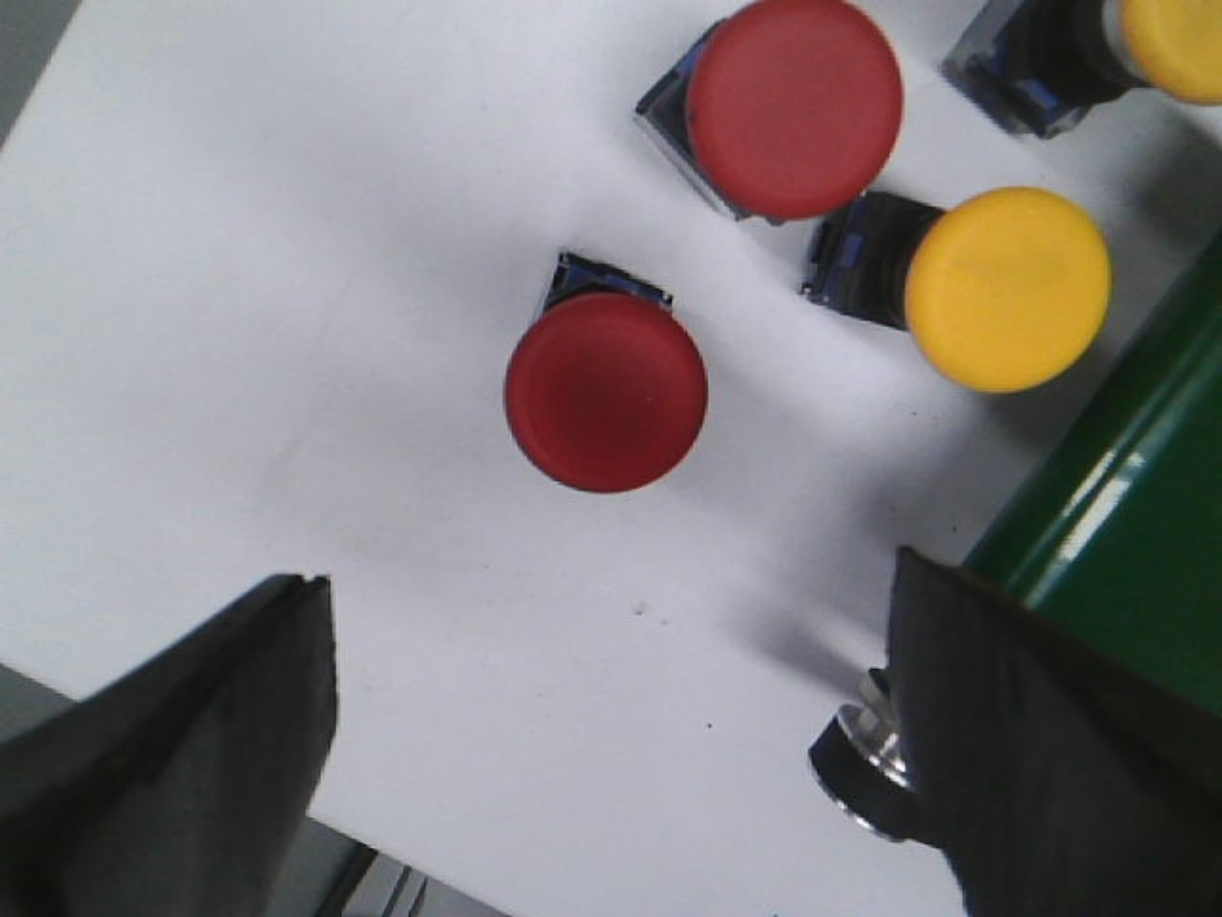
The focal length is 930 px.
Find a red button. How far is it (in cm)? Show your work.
Position in the image: (604, 383)
Opposite edges: (536, 463), (677, 321)
Span in the image = √((677 − 536)² + (463 − 321)²) = 200 px
True span ≈ 3.8 cm
Depth = focal length × true span ÷ span in the image = 930 × 3.8 ÷ 200 = 17.7 cm
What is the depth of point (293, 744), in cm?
9.7
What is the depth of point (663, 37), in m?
0.230
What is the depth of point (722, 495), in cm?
26.0
